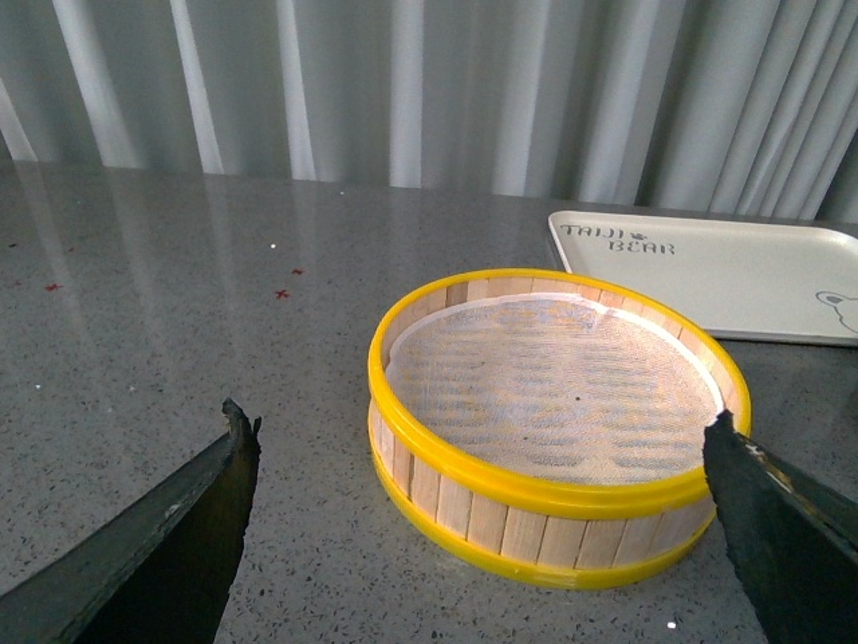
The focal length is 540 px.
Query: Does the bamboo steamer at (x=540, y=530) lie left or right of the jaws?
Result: right
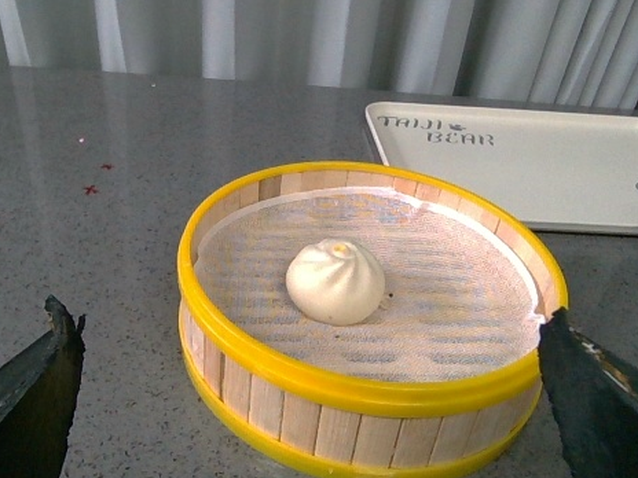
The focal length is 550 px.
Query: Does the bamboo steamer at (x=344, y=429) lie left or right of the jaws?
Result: right
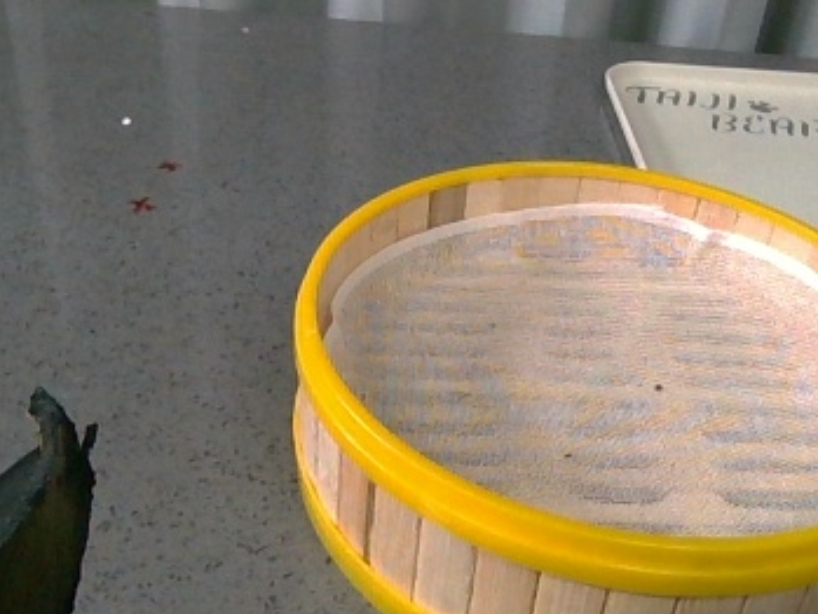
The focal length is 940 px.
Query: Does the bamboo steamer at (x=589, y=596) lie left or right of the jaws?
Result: right
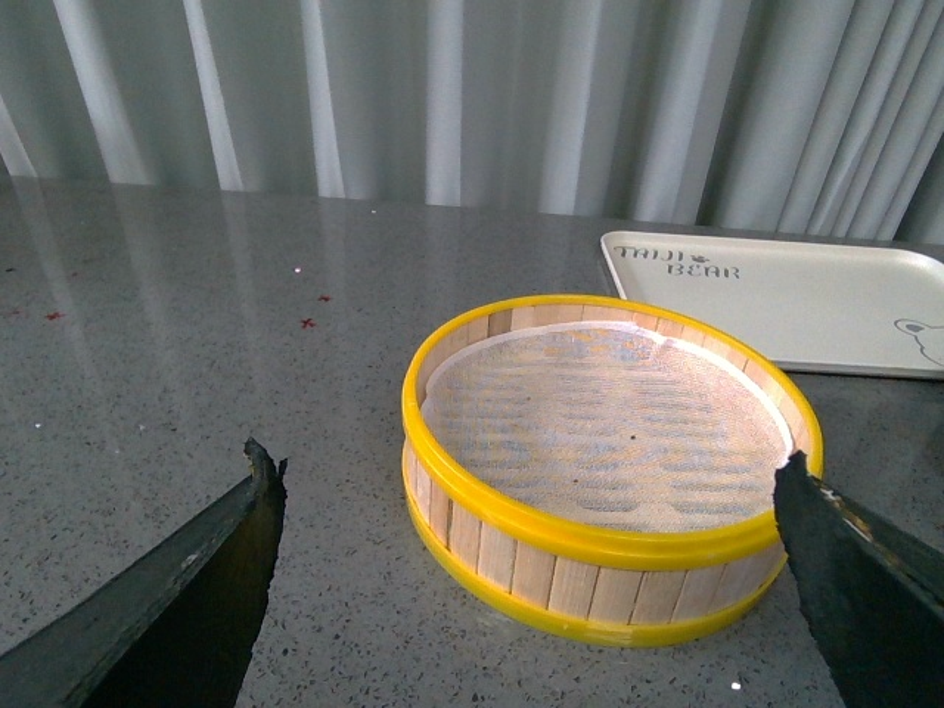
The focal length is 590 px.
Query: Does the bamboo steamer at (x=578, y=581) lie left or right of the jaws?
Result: right
